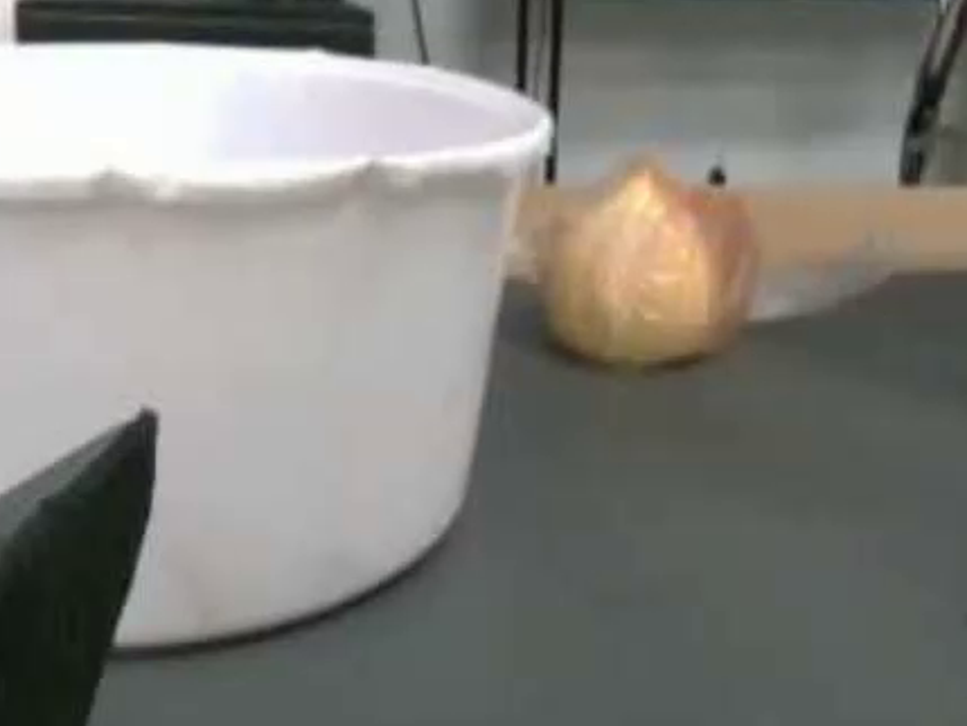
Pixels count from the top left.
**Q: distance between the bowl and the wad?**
The distance separating the bowl and the wad is roughly 26.1 centimeters.

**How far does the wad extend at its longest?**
The object referred to as the wad is roughly 9.8 centimeters long.

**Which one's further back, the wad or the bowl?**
Comparing the bowl and the wad, the more distant object is the wad.

